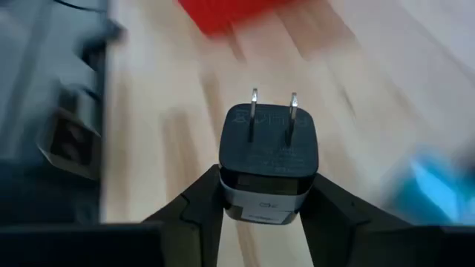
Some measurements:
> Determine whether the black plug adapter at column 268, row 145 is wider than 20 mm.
Yes.
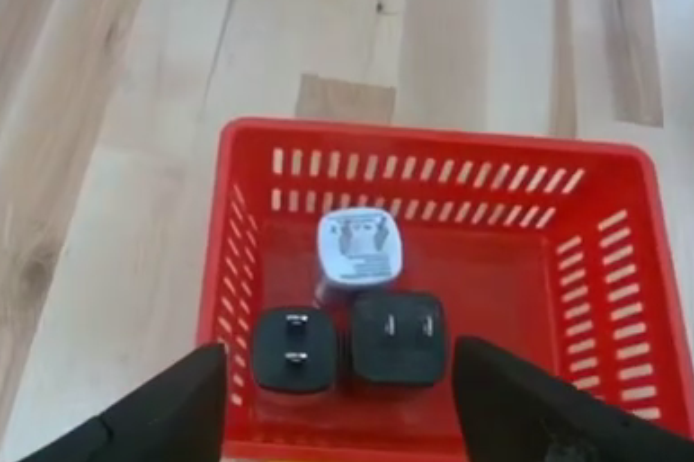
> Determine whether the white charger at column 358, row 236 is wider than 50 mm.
No.
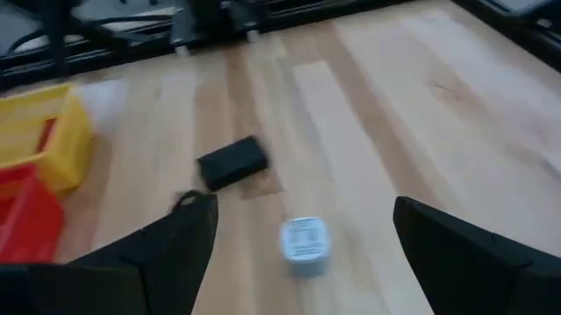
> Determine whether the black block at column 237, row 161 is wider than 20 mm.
Yes.
